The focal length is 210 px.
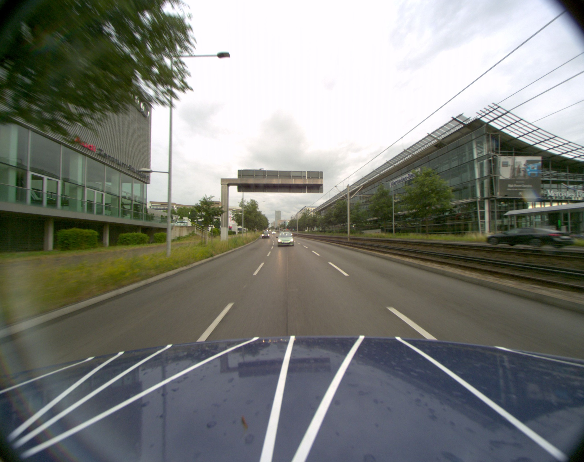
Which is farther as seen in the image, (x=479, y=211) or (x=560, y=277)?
(x=479, y=211)

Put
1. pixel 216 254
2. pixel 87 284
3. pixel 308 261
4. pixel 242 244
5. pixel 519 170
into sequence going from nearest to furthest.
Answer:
pixel 87 284, pixel 308 261, pixel 216 254, pixel 242 244, pixel 519 170

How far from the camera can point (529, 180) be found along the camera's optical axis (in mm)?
36239

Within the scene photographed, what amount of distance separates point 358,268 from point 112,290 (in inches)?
321

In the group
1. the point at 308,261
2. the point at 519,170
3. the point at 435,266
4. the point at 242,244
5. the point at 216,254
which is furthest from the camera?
the point at 519,170

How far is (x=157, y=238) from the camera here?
25.1 meters

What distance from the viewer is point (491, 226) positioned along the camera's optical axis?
37.3 meters

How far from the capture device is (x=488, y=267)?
8.33m

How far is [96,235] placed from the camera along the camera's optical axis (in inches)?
590

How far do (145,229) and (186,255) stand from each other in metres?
25.3

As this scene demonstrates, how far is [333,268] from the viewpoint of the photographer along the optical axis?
8.68m

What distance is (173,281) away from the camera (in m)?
7.49

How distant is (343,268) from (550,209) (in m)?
35.8

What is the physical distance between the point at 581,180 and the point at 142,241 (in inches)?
2901

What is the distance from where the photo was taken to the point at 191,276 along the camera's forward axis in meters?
8.29

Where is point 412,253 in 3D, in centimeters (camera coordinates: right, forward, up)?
(758, 1305, -129)

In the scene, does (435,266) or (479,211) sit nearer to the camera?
(435,266)

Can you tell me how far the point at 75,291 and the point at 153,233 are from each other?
30.7 meters

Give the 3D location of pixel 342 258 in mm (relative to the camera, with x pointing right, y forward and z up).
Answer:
(2764, 11567, -1409)

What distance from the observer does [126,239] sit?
1953 cm

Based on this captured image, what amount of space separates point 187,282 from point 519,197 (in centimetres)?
5310

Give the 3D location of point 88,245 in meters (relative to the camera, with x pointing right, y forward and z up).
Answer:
(-14.31, 14.37, -0.82)

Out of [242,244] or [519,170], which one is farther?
[519,170]
